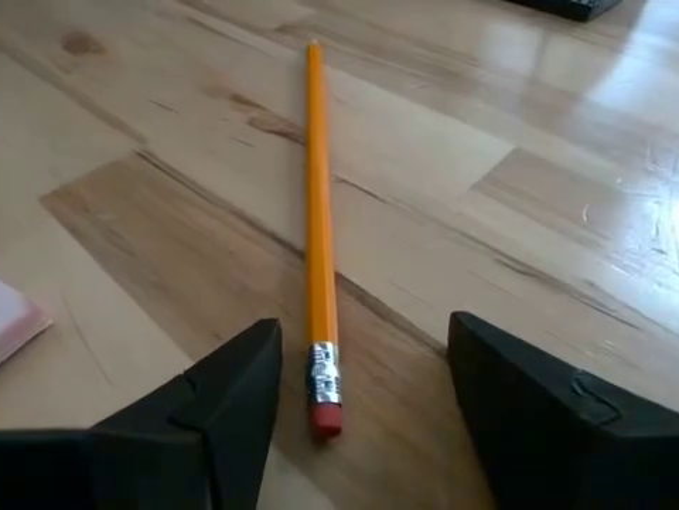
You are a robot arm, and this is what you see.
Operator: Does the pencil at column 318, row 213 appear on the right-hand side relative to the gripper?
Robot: no
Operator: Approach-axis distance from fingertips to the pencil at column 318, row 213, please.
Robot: 2.6 cm.
